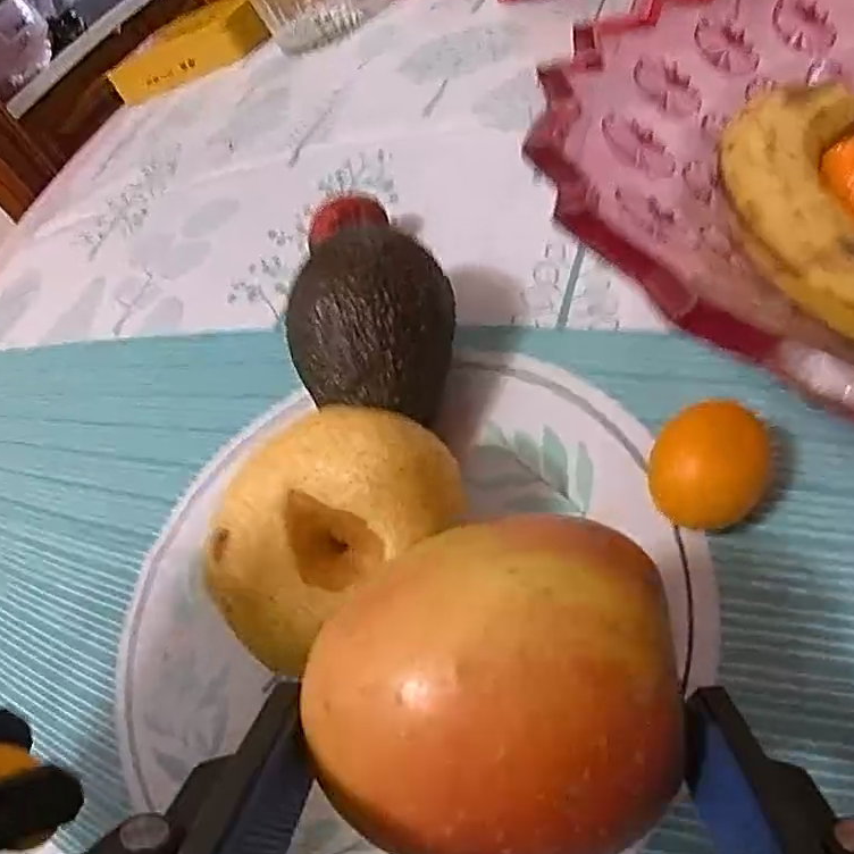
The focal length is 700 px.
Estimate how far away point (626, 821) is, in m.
0.098
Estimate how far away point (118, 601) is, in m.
0.240
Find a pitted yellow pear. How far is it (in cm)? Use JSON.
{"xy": [328, 544], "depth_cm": 16.2}
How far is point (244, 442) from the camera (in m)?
0.256
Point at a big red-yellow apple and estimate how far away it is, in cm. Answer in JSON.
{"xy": [491, 697], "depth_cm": 9.3}
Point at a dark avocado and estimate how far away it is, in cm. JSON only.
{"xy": [374, 328], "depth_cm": 19.8}
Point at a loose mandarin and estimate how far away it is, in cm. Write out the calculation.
Pixel: (712, 463)
Endpoints: (711, 399), (711, 533)
Apparent size = 533 - 399 = 134 px
True size ≈ 3.4 cm
Distance = focal length * true size / apparent size = 700 * 3.4 / 134 = 17.8 cm
